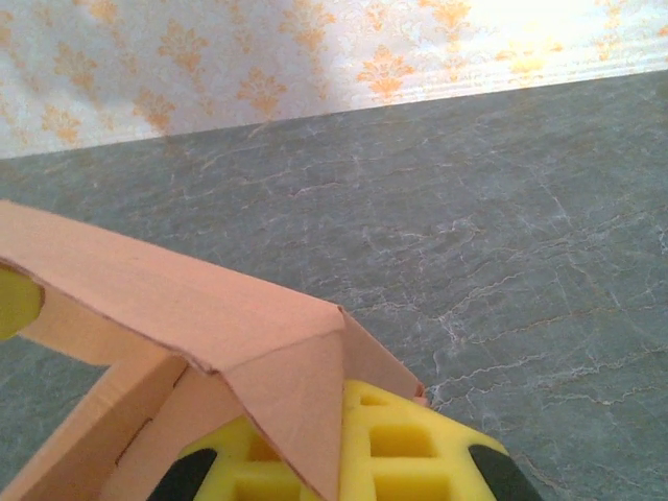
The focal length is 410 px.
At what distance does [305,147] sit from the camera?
42.3cm

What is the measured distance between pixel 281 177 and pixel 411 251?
0.537 ft

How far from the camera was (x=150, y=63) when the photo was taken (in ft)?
1.51

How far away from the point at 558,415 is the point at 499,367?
0.03 m

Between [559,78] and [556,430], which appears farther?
[559,78]

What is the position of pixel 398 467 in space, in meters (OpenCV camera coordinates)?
(0.009, 0.032, 0.059)

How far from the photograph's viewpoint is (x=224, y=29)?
1.401ft

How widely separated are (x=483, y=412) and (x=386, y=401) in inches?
5.40

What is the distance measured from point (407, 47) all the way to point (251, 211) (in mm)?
235

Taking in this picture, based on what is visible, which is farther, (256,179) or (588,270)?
(256,179)

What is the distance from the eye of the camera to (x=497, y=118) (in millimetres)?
390

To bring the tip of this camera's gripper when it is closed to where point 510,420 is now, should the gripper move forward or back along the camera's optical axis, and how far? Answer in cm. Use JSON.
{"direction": "forward", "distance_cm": 9.5}

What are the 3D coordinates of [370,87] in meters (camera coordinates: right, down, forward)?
(0.035, -0.176, 0.448)

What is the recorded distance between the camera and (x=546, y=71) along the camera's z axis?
412 mm

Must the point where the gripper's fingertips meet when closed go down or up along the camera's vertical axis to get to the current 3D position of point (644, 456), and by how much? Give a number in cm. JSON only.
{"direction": "down", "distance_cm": 5.1}

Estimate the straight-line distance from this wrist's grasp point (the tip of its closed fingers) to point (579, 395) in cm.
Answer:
15.3

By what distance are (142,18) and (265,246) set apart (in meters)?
0.31

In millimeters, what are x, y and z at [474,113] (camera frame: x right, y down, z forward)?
(136, -134, 406)

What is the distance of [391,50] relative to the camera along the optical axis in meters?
0.42

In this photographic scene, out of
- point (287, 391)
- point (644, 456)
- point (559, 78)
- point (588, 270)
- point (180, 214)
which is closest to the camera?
point (287, 391)

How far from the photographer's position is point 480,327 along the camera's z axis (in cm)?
22.8

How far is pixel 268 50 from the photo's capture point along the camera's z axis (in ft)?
1.43

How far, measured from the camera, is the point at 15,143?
0.56 meters

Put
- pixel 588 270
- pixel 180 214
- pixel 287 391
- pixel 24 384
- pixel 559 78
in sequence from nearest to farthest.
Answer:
pixel 287 391 → pixel 588 270 → pixel 24 384 → pixel 180 214 → pixel 559 78

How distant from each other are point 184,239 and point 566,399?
0.969 ft

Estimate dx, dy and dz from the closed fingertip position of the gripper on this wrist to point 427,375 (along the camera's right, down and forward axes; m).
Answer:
(0.046, 0.032, 0.119)

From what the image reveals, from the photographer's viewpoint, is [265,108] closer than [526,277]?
No
